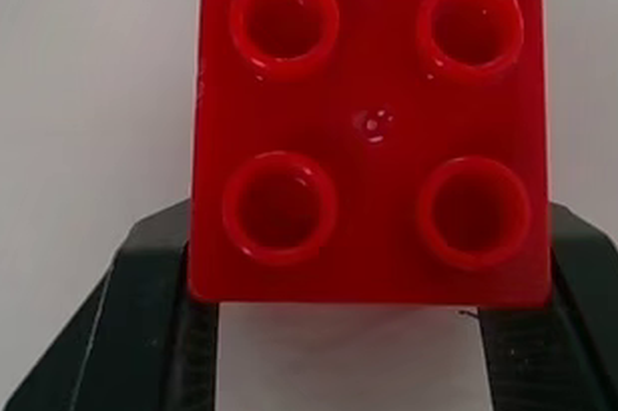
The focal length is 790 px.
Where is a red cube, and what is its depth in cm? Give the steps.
Location: (370, 119)
Edge pixels: (194, 126), (545, 134)
Apparent span = √((545 − 194)² + (134 − 126)²) = 351 px
Real span ≈ 3.3 cm
Distance from the camera = focal length × real span ÷ apparent span = 790 × 3.3 ÷ 351 = 7.4 cm
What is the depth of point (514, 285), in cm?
7.1
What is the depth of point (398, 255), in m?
0.071
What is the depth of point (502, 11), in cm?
7.3
